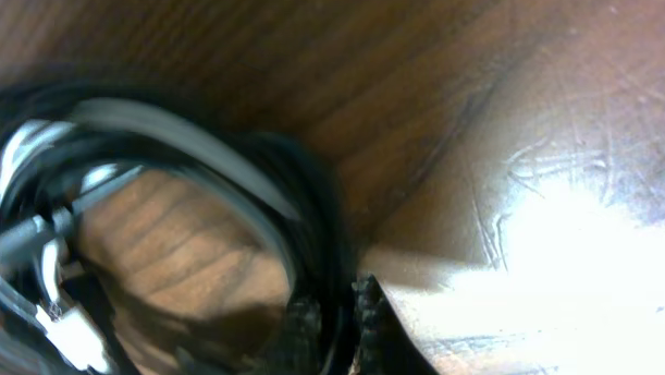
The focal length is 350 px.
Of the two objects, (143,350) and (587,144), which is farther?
(143,350)

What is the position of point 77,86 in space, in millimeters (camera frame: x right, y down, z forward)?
(-84, -33, 114)

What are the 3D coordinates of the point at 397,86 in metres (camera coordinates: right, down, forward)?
(0.017, -0.026, 0.091)

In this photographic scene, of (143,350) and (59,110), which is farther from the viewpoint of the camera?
(143,350)

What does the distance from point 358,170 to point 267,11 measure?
49mm

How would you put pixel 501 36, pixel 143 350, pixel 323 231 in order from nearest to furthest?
pixel 501 36 → pixel 323 231 → pixel 143 350

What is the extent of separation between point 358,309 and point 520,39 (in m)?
0.071

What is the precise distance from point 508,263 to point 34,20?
163 millimetres

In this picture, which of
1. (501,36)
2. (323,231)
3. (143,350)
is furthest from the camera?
(143,350)

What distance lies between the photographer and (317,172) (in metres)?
0.104

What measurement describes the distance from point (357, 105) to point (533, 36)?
0.044m

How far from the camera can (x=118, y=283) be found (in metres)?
0.142

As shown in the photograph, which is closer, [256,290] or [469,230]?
[469,230]

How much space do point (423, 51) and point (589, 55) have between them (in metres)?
0.036

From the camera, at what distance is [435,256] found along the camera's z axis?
10.4 centimetres

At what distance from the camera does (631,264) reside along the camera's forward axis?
9.1 centimetres

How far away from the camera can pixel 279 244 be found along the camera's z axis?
0.112 m

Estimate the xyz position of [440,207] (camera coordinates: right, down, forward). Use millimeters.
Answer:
(30, 6, 99)

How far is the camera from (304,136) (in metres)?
0.102

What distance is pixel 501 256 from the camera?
0.099 meters

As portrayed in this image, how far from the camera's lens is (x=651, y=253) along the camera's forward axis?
8.9cm

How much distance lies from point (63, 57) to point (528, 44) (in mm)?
136

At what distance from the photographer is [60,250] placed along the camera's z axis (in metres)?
0.137
